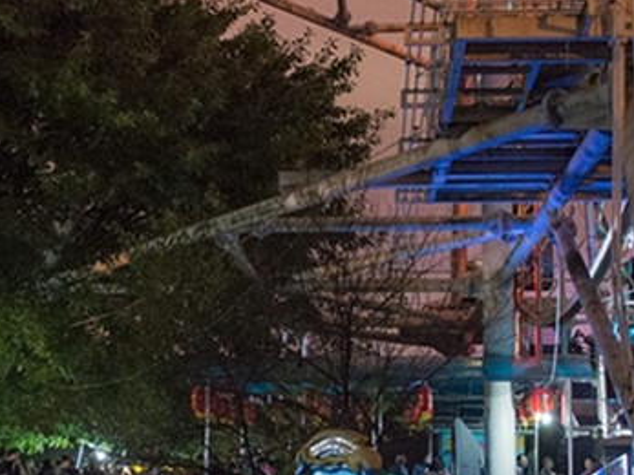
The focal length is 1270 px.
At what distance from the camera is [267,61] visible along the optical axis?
2715 centimetres

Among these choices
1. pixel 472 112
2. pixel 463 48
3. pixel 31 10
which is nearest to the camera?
pixel 463 48

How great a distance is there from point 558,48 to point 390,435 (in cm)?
621

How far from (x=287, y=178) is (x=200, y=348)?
4.02m

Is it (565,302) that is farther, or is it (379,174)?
(565,302)

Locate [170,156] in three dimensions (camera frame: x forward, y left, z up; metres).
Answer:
(23.17, 2.67, 1.48)

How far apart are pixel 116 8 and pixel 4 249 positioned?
197 inches

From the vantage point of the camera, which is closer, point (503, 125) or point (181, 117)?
point (503, 125)

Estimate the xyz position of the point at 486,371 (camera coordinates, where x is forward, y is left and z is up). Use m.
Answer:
(23.84, -3.15, -2.51)

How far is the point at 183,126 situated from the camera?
23.3 meters

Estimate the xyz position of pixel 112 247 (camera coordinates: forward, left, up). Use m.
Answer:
(23.79, 3.87, -0.18)

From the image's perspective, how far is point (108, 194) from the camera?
22610 mm

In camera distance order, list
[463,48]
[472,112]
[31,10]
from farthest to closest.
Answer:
[31,10] → [472,112] → [463,48]

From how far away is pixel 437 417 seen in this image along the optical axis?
32706 millimetres

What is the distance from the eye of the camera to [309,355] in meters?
15.9

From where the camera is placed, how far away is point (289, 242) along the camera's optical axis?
19.5 metres

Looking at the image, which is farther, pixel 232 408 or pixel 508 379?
pixel 508 379

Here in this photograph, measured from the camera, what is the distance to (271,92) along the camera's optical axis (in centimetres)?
2673

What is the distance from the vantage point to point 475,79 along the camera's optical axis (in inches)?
618

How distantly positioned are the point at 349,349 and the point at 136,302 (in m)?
4.83

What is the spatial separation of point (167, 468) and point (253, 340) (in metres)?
4.15

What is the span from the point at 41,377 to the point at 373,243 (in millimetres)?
6570

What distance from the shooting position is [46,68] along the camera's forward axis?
2253 cm
